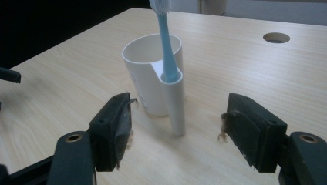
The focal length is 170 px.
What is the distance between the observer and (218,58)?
336mm

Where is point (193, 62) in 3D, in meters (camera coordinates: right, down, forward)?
(0.062, -0.059, 0.338)

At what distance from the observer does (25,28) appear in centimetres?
55.9

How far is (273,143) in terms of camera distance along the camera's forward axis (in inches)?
2.64

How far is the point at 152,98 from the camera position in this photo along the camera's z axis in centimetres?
22.1

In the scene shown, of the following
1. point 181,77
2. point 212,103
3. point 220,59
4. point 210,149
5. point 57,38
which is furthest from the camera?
point 57,38

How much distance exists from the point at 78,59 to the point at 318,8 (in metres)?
1.827

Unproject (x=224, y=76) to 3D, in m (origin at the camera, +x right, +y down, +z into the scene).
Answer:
(0.107, -0.028, 0.295)

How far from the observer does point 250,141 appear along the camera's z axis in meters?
0.075

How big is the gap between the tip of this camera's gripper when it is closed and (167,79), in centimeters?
4.4

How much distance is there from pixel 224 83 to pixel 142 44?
151 mm

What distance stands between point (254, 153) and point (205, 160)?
136mm

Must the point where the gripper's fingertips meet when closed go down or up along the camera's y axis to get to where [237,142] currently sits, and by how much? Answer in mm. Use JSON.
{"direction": "down", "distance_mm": 19}

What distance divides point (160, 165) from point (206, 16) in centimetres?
44.1

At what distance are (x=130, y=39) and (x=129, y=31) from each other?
5.9 cm

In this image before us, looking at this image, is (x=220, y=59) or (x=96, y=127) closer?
(x=96, y=127)

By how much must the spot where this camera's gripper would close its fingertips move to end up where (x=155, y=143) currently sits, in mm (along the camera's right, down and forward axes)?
(-19, 62, 111)

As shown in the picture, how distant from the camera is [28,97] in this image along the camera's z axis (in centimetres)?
34.2

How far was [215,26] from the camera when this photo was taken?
43.5 cm

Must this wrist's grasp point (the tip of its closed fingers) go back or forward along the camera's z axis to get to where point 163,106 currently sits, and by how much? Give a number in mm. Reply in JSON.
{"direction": "forward", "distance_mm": 120}

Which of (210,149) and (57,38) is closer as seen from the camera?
(210,149)

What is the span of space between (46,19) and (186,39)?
1.725 ft

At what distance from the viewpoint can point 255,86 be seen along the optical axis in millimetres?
268

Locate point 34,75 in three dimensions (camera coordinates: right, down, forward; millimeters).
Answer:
(-311, -40, 401)

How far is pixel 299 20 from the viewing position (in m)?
1.471

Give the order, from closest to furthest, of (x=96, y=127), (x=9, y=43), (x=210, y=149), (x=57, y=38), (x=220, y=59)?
1. (x=96, y=127)
2. (x=210, y=149)
3. (x=220, y=59)
4. (x=9, y=43)
5. (x=57, y=38)

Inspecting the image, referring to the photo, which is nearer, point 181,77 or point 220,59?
point 181,77
